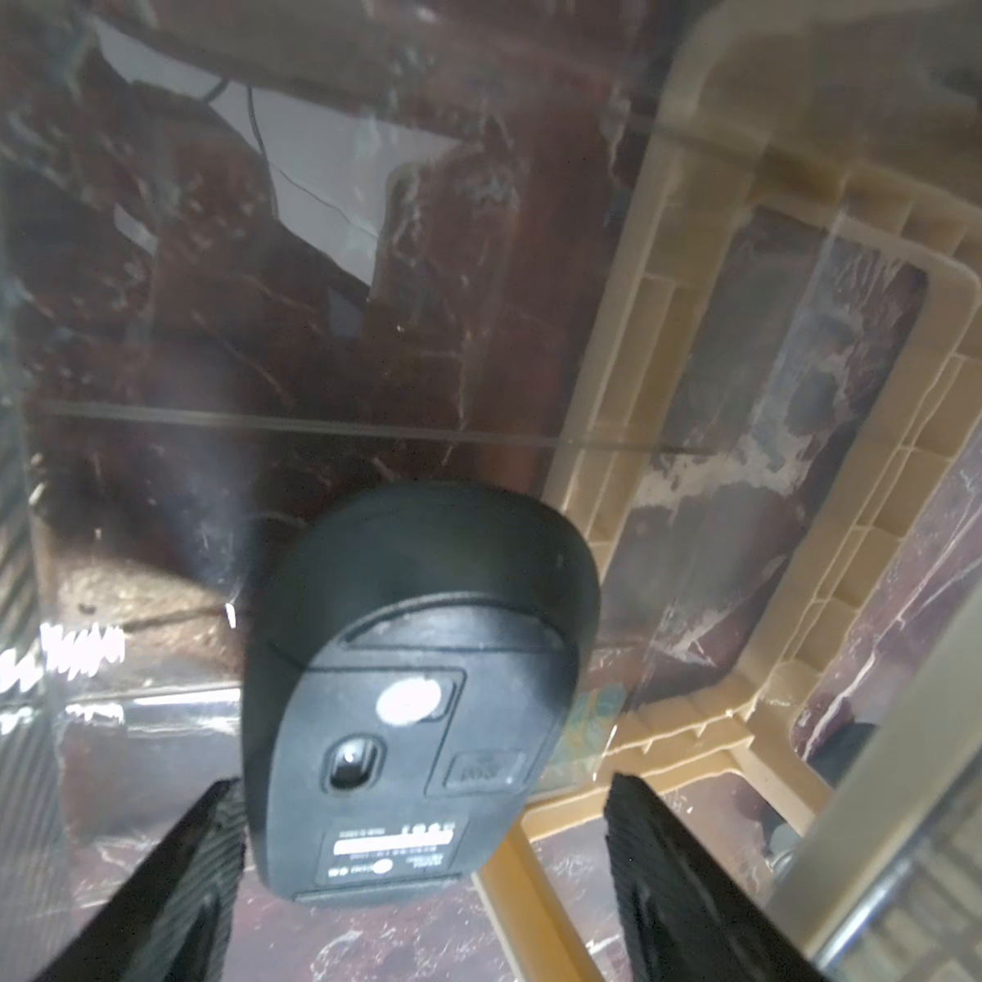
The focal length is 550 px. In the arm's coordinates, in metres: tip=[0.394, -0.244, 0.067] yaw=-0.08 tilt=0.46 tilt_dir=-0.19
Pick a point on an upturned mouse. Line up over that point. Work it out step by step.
Upturned mouse: pixel (416, 680)
Going straight down, the gripper lands at: (417, 783)
Gap right in the picture ≈ 0.000 m
Gap up in the picture ≈ 0.023 m
Picture right, in the arm's axes = (cos(yaw), sin(yaw)) = (cos(-0.08), sin(-0.08)) = (0.997, -0.080)
Picture up, in the arm's axes = (-sin(yaw), cos(yaw)) = (0.080, 0.997)
Move = gap right × picture right + gap up × picture up = 0.000 × (0.997, -0.080) + 0.023 × (0.080, 0.997) = (0.002, 0.023) m
Goal = tip + move = (0.394, -0.244) + (0.002, 0.023) = (0.396, -0.221) m
Distance to move = √(0.002² + 0.023²) = 0.023 m
Lined up already (within 0.02 m)? 0.023 ≥ 0.02, so no
